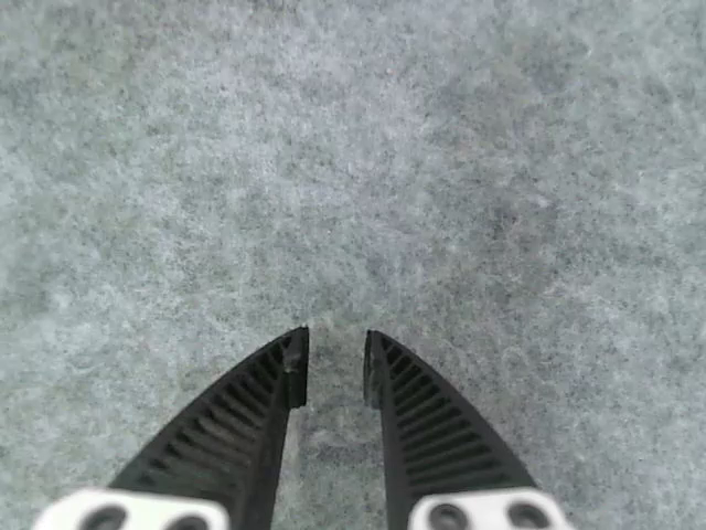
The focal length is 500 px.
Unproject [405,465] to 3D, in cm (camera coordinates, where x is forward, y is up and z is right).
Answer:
(8.8, -3.5, 0.7)

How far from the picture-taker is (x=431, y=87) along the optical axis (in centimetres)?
14.6

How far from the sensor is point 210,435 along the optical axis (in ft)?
0.293

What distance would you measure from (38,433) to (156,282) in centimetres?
4.8

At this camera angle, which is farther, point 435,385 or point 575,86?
point 575,86

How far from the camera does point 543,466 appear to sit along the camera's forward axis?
0.138m

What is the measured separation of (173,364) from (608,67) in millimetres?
152

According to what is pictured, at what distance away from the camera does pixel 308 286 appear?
5.43 inches

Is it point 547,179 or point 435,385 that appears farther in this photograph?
point 547,179

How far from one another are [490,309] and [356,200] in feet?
0.161

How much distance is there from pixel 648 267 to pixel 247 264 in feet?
0.378

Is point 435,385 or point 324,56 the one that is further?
point 324,56

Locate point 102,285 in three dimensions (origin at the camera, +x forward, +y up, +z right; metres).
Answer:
(0.133, -0.005, -0.069)

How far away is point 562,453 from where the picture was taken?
0.139 m

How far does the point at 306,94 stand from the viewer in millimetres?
143

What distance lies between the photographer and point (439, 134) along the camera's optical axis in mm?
145

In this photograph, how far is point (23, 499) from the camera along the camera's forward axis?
126mm

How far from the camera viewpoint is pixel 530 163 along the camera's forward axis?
145 millimetres

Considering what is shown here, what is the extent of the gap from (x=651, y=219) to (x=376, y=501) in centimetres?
11.2

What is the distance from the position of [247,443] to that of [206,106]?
9.5 cm

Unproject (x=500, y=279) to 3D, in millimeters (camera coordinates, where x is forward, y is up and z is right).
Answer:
(142, -4, 39)
